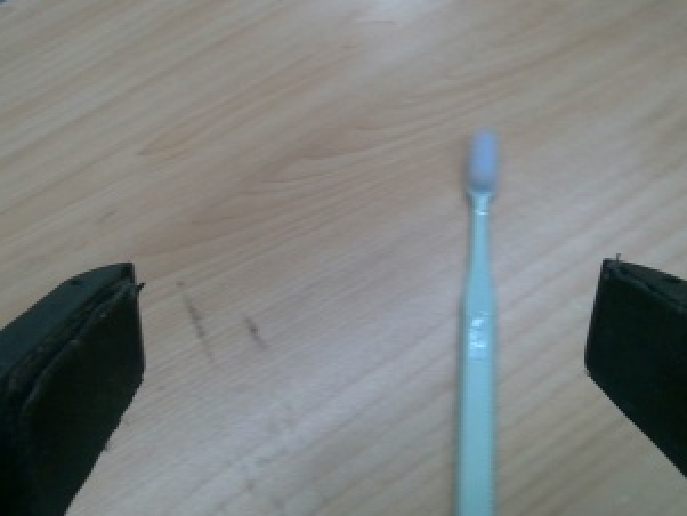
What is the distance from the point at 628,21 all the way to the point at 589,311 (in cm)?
16.2

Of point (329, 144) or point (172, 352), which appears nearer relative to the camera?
point (172, 352)

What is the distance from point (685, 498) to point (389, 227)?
14.2 centimetres

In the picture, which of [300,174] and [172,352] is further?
[300,174]

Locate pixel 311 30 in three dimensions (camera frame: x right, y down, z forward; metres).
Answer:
(-0.019, -0.130, 0.280)

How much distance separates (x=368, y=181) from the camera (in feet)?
0.77

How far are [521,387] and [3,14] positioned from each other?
0.39m

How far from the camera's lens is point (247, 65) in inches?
10.81

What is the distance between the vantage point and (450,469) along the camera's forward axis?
0.595 feet

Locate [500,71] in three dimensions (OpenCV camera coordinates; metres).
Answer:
(0.079, -0.094, 0.255)

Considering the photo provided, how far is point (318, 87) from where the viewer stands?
0.861 feet

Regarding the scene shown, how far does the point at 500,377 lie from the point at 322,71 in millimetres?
179

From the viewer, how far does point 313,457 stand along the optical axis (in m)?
0.19

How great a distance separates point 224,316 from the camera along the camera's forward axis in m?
0.21

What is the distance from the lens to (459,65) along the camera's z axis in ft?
0.85

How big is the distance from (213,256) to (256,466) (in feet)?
0.31

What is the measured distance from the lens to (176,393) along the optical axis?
201mm

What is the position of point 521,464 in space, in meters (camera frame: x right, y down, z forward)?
(0.063, 0.073, 0.180)

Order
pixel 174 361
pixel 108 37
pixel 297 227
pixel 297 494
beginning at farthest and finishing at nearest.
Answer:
1. pixel 108 37
2. pixel 297 227
3. pixel 174 361
4. pixel 297 494

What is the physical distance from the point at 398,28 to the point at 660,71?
0.429 ft

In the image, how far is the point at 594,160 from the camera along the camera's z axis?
22.9 cm

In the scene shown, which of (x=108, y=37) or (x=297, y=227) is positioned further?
(x=108, y=37)

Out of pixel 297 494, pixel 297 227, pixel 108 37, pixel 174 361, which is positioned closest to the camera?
pixel 297 494
